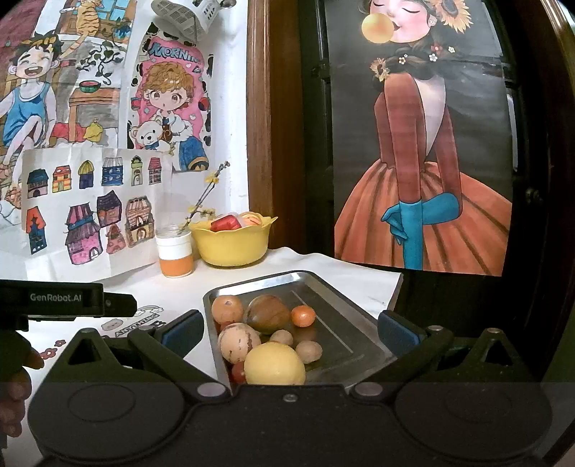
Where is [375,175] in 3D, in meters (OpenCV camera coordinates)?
(0.265, -0.229, 0.792)

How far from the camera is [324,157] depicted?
0.847 m

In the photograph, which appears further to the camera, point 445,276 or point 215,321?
point 445,276

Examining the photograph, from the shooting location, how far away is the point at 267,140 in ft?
2.255

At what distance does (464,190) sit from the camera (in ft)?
2.230

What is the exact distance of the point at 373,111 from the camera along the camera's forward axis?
740 millimetres

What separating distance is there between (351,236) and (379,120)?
392 mm

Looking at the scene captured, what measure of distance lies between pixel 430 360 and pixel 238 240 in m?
0.529

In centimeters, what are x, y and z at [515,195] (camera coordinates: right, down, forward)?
(70.0, -16.6, 60.2)

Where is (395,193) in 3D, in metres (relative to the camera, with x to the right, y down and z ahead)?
(0.325, -0.171, 0.779)

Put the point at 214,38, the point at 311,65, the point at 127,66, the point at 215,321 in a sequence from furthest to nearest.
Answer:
1. the point at 311,65
2. the point at 214,38
3. the point at 127,66
4. the point at 215,321

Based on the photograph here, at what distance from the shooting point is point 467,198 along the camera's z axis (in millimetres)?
682

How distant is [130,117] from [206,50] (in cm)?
33.0

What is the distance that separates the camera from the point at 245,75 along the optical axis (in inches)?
26.15

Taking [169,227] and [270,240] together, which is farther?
[270,240]

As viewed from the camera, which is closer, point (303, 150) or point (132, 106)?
point (132, 106)

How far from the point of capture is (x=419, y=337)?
8.7 cm

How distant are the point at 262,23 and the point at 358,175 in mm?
583

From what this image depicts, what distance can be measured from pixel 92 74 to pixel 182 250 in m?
0.442

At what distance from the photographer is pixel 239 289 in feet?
1.560

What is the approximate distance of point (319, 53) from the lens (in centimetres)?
75.0

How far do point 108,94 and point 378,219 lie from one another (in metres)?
0.819

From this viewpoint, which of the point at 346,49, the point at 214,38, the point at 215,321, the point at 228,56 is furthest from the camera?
the point at 346,49
